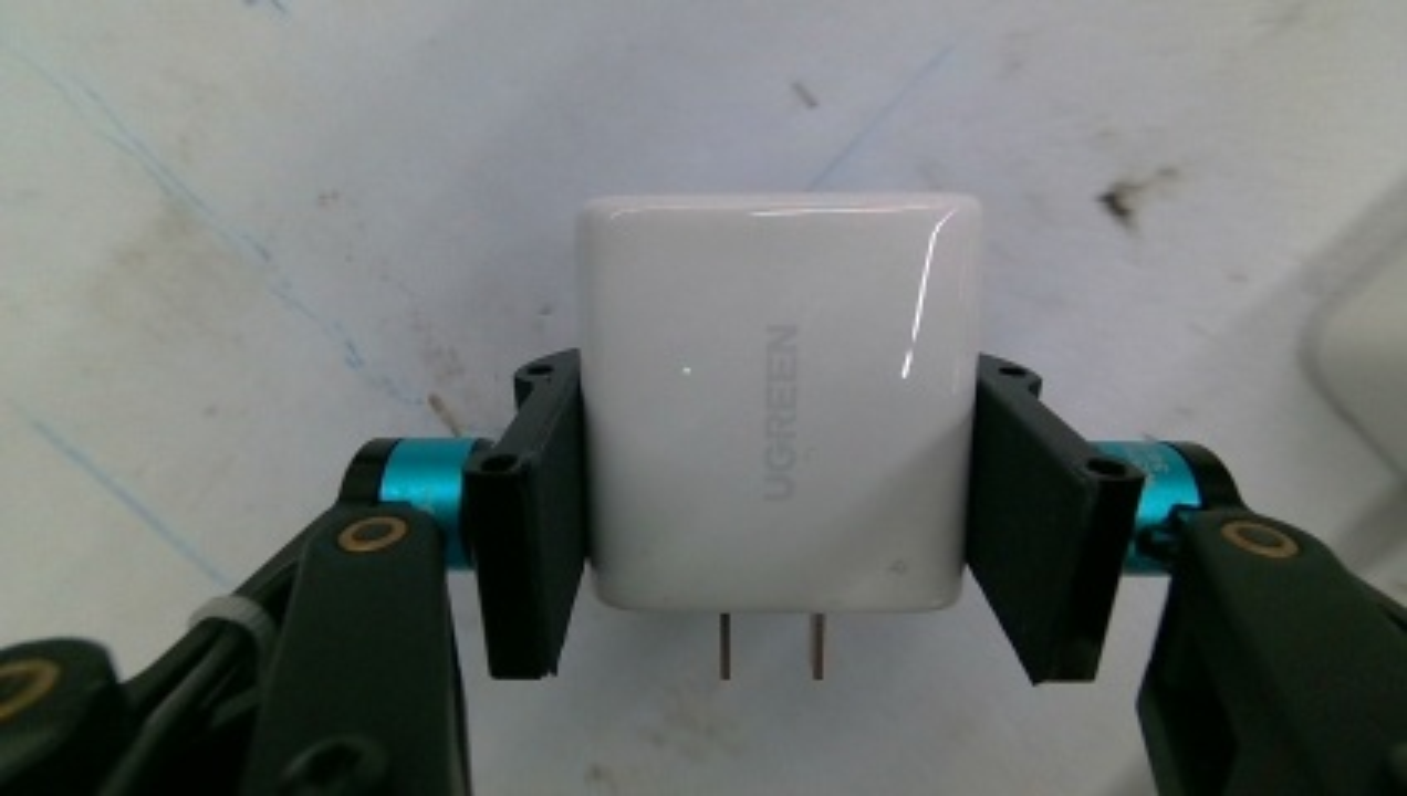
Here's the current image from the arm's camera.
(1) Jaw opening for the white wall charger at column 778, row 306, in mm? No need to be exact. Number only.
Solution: 47
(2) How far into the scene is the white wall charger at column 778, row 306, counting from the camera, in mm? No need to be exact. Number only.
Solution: 84
